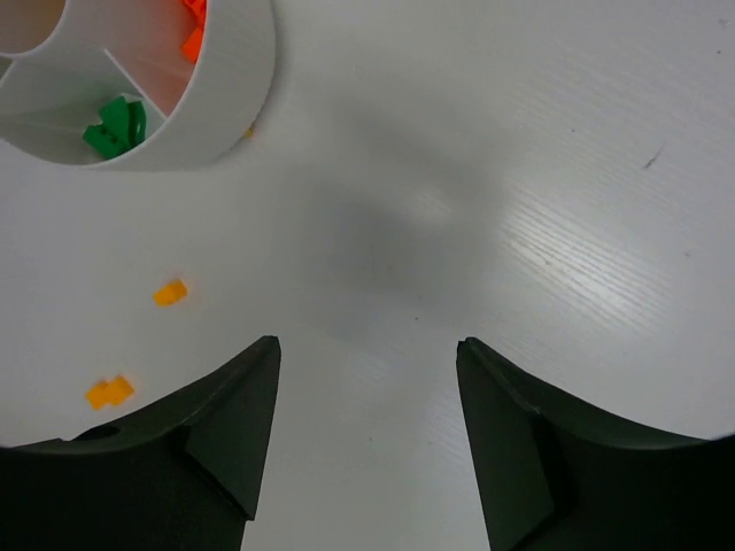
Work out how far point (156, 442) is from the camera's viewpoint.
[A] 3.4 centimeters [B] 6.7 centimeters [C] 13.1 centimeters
B
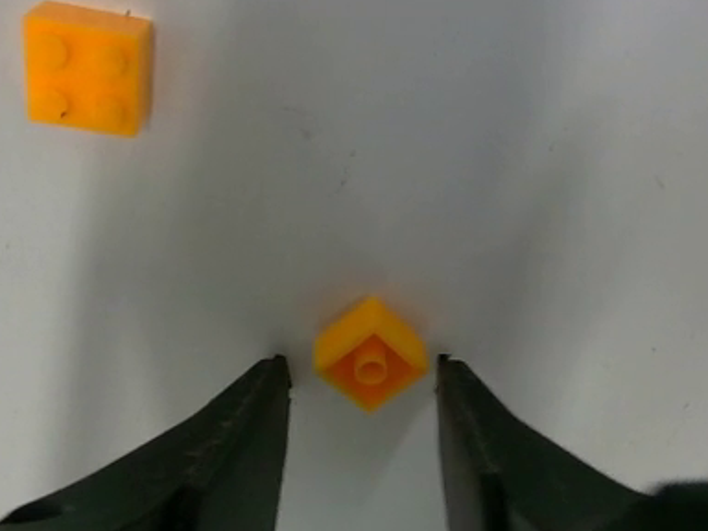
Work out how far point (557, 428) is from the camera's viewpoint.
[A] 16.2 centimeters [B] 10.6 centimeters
A
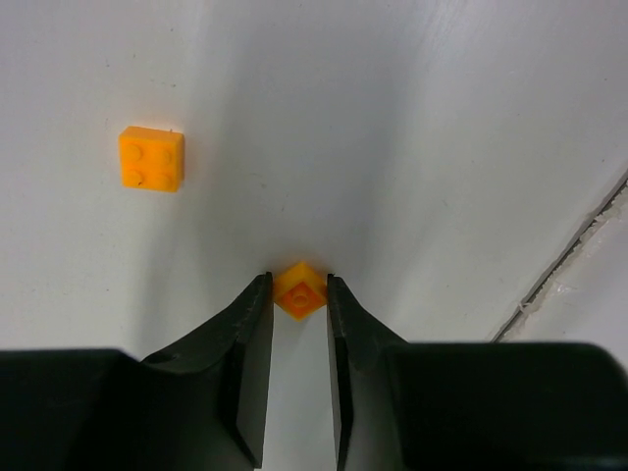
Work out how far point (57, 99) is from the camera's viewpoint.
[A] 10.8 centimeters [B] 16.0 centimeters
A
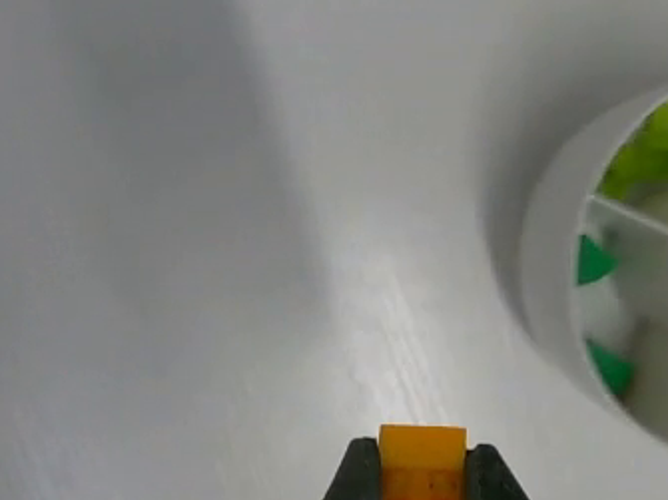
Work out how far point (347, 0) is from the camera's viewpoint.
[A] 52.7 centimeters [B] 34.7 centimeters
B
